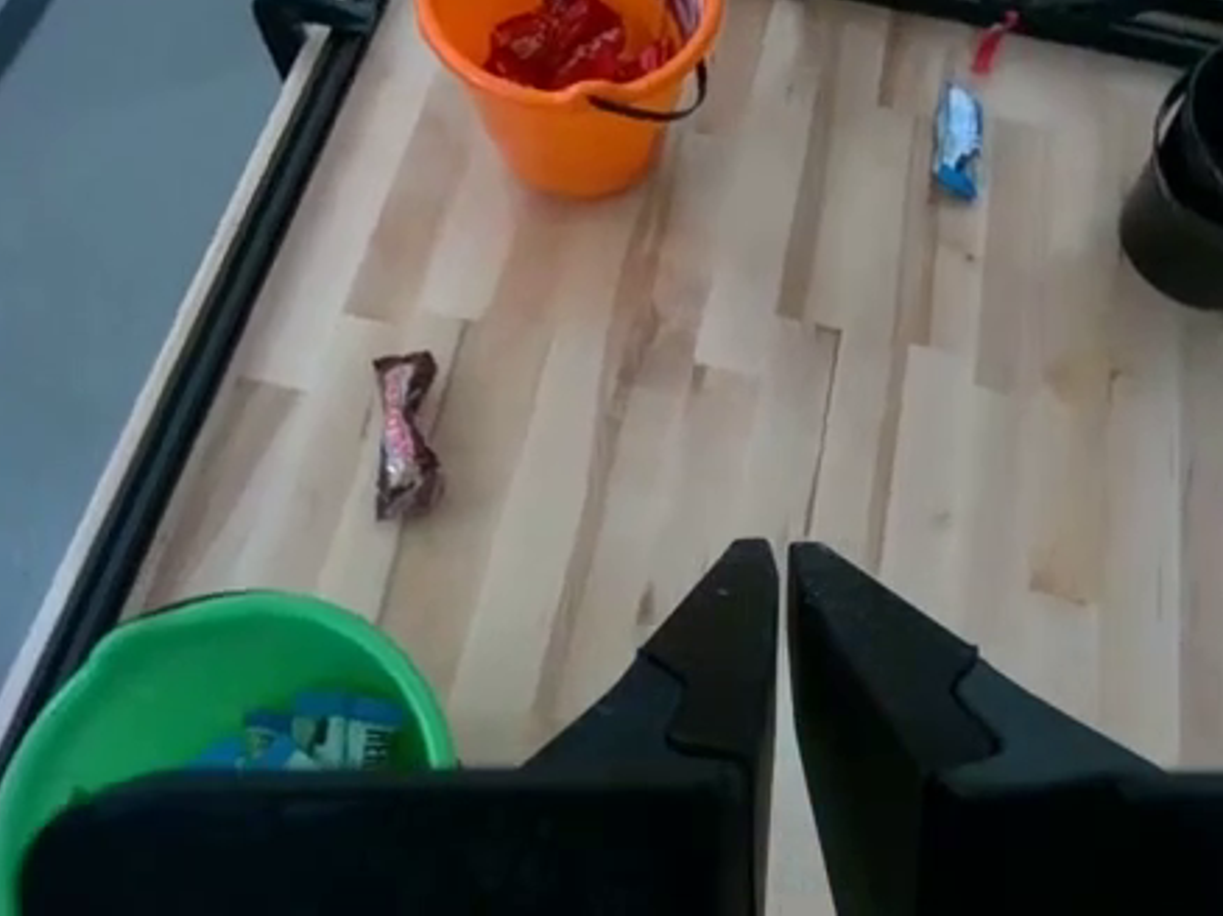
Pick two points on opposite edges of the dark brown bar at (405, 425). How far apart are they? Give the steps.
True size ~ 9.2 cm
Edges: (404, 356), (408, 515)
Size in the image = sqrt((408 - 404)**2 + (515 - 356)**2) = 159 px
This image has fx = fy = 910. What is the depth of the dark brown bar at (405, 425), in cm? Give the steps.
Distance = focal length * true size / size in the image = 910 * 9.2 / 159 = 52.7 cm
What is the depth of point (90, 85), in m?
1.594
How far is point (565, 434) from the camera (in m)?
0.537
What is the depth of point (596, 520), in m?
0.519
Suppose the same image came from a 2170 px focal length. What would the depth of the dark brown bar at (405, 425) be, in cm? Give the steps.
Distance = focal length * true size / size in the image = 2170 * 9.2 / 159 = 125.6 cm
